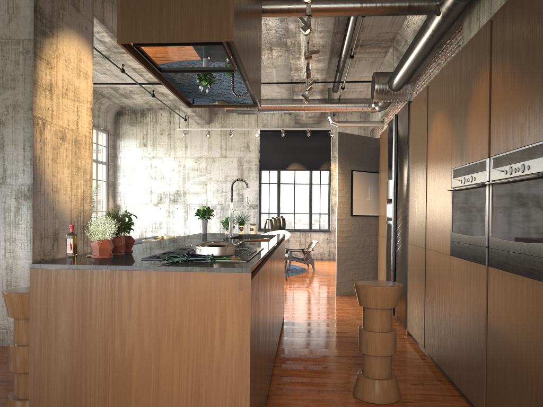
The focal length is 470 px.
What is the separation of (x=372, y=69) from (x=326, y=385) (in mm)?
9607

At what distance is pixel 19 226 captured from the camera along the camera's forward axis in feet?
17.6

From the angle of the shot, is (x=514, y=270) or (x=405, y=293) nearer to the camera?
(x=514, y=270)

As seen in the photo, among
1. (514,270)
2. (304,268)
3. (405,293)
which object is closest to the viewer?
(514,270)

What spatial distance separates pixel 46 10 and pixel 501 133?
5229mm

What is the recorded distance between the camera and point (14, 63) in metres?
5.36

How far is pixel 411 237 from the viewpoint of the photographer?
5.90m

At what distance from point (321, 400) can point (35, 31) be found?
5.02m

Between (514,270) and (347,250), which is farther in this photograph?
(347,250)

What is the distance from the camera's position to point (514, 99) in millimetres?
3029

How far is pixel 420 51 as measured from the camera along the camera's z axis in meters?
7.59

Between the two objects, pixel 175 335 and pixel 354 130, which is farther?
pixel 354 130

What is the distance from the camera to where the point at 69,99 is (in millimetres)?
6153

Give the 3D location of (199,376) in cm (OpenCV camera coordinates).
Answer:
(-39, 86, 257)

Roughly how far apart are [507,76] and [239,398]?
2.66 m

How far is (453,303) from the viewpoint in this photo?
4.21 meters

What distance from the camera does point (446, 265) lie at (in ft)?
14.5

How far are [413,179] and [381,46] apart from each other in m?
5.63

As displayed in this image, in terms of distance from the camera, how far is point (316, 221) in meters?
16.4

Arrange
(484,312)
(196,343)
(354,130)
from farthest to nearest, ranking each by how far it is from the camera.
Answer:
(354,130) → (484,312) → (196,343)

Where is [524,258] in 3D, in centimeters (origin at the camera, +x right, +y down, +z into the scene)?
(154, 24, 286)

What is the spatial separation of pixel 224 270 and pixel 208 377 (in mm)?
593

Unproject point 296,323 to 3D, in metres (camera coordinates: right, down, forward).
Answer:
(0.35, 1.49, 6.71)
